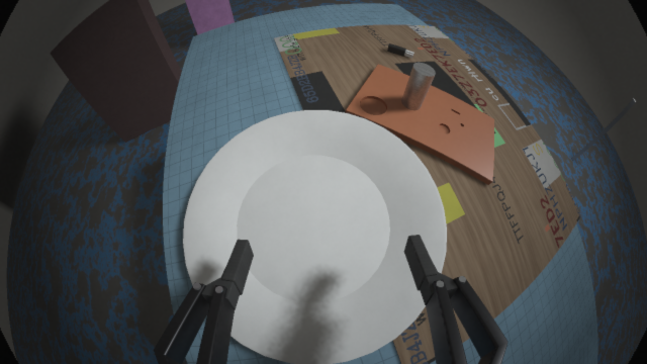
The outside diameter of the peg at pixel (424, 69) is 27 mm.
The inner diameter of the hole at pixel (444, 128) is 17 mm.
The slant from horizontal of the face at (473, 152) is 0 degrees.
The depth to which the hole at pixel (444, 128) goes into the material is 3 mm.
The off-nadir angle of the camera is 26 degrees.
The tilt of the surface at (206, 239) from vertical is 77 degrees.
